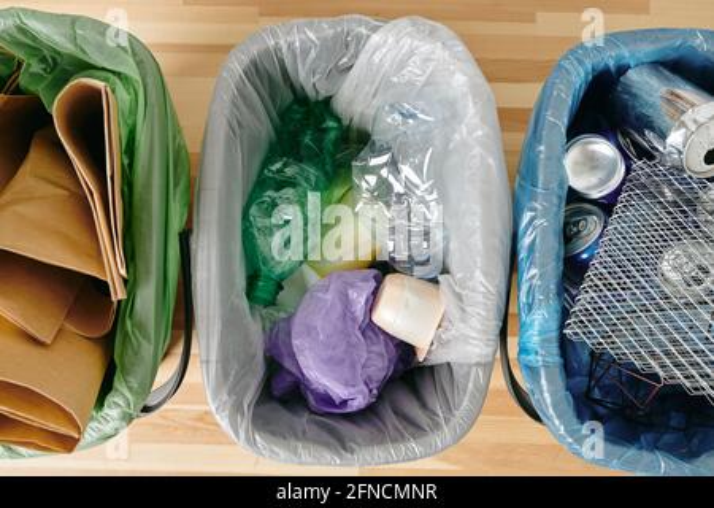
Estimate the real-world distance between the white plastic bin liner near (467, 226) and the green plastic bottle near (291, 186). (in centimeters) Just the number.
21.9
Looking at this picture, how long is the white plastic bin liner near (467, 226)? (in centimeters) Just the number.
43.6
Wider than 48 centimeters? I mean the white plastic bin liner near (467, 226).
No
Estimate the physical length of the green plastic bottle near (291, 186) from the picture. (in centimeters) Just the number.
23.0
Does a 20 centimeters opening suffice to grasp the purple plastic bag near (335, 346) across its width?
Yes
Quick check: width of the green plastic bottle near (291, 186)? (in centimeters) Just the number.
7.7
